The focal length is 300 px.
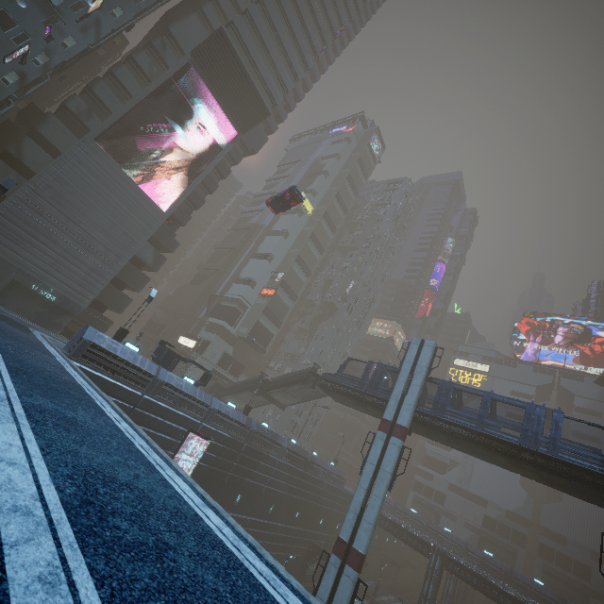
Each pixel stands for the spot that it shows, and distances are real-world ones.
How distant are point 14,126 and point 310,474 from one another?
4584cm

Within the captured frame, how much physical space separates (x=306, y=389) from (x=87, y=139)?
32199 millimetres

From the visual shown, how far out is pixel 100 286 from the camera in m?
28.4

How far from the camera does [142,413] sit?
21.6m

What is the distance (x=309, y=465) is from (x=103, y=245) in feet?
112

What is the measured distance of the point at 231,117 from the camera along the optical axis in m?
36.6

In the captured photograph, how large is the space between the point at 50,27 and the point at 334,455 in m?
83.6

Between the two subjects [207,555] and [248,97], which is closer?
[207,555]

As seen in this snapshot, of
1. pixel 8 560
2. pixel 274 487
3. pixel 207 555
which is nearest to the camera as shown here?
pixel 8 560

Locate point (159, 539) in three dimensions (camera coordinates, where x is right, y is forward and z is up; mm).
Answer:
(-2016, 4258, -3346)

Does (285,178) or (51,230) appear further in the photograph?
(285,178)

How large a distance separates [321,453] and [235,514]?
52.4 m

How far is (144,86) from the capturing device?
32.4 metres

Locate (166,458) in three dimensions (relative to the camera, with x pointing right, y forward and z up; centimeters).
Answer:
(-373, 832, -430)

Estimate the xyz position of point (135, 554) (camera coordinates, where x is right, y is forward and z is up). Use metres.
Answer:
(-2.02, 3.65, -3.05)

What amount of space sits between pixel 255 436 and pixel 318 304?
138 ft

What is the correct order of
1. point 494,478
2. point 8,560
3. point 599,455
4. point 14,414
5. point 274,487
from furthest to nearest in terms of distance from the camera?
point 494,478 → point 274,487 → point 599,455 → point 14,414 → point 8,560

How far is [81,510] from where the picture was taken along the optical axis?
3.92 m

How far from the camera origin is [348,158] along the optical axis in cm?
6938

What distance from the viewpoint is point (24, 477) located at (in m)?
3.92

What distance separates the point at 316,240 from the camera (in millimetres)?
59938

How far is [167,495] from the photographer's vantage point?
5.91m

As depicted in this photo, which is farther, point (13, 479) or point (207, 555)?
point (207, 555)
